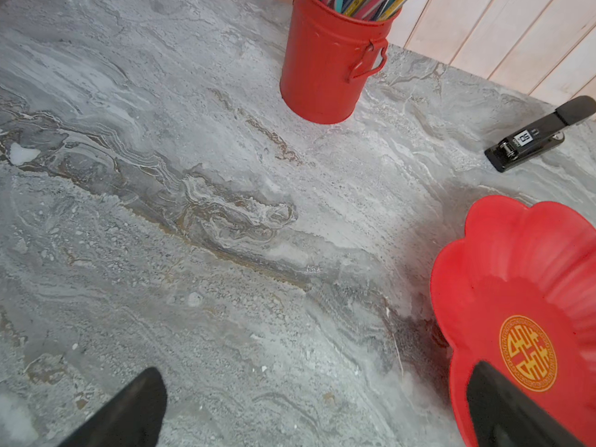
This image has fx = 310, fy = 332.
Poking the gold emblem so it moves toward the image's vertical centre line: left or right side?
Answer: Right.
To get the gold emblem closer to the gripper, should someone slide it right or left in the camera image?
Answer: Left.
